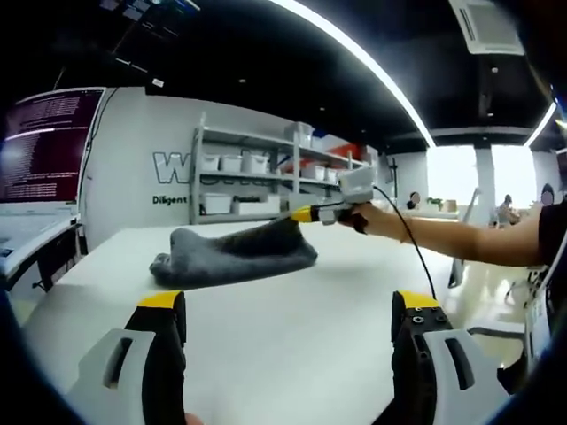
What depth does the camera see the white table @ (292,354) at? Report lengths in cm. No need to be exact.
around 15 centimeters
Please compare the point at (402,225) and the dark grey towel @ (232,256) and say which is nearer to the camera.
the point at (402,225)
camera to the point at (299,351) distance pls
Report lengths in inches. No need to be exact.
around 6 inches
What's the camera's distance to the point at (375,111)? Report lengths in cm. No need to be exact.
around 334 centimeters
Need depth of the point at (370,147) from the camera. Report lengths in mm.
around 5353 millimeters
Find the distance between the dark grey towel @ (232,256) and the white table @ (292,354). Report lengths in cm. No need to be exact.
around 27 centimeters
